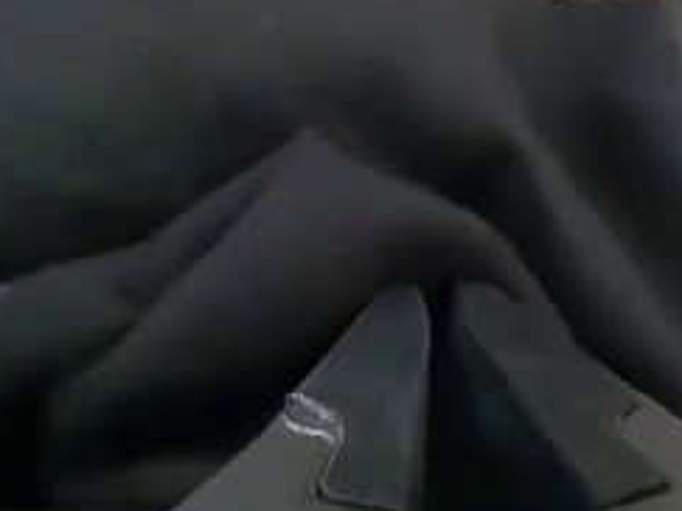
**Camera distance of the black towel at (237, 209)? Roughly is fine.**
approximately 13 centimetres

**How far apart are the black towel at (237, 209) and the point at (391, 456) in real space, point to point? Roughly is fine.**
approximately 7 centimetres

**In terms of distance from the camera, does the point at (391, 456) exceed the point at (335, 23)? Return a boolean.**
false

